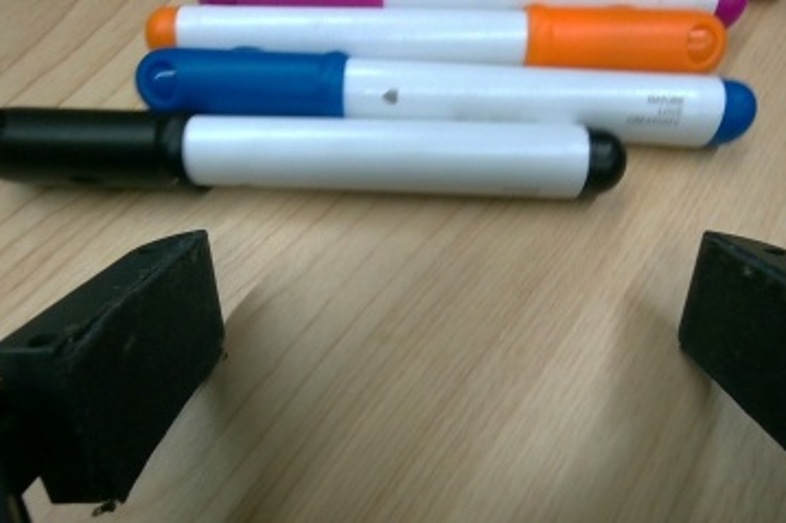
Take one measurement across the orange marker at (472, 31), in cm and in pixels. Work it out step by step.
Real size ~ 13.5 cm
Opposite edges: (150, 19), (725, 42)
Size in pixels = sqrt((725 - 150)**2 + (42 - 19)**2) = 575 px
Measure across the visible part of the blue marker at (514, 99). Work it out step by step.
Real size ~ 13.7 cm
Opposite edges: (136, 77), (755, 114)
Size in pixels = sqrt((755 - 136)**2 + (114 - 77)**2) = 620 px
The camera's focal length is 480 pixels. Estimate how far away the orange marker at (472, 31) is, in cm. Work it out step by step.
Distance = focal length * real size / size in pixels = 480 * 13.5 / 575 = 11.3 cm
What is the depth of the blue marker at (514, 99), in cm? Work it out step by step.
Distance = focal length * real size / size in pixels = 480 * 13.7 / 620 = 10.6 cm
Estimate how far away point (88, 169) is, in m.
0.098
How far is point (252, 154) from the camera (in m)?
0.095
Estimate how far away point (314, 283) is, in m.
0.101
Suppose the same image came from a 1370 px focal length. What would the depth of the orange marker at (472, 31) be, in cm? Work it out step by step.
Distance = focal length * real size / size in pixels = 1370 * 13.5 / 575 = 32.2 cm
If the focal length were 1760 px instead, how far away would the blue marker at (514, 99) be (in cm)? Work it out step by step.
Distance = focal length * real size / size in pixels = 1760 * 13.7 / 620 = 38.9 cm
